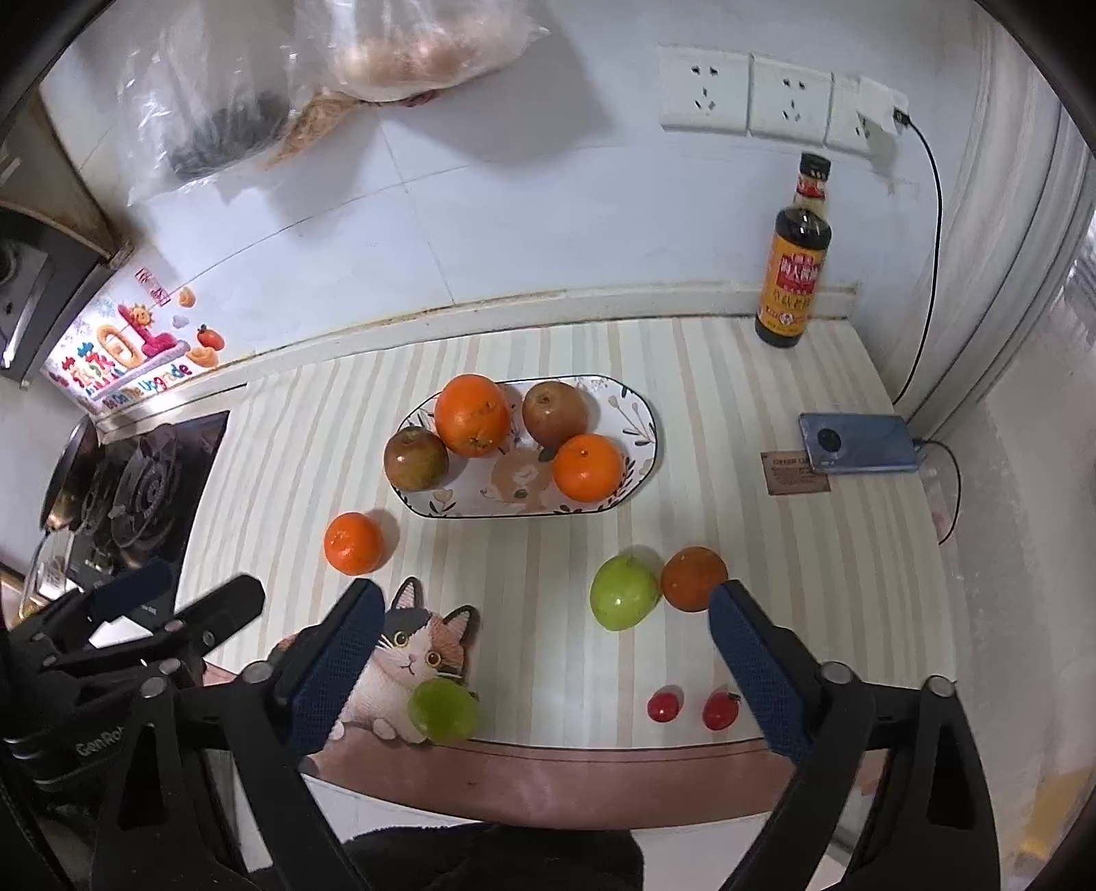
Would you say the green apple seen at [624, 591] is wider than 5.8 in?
No
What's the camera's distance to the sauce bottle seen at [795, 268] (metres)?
About 0.350 m
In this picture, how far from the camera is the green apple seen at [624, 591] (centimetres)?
About 31.1 cm
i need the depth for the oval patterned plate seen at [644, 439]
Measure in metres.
About 0.401 m
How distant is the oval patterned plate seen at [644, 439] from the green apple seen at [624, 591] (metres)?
About 0.155 m
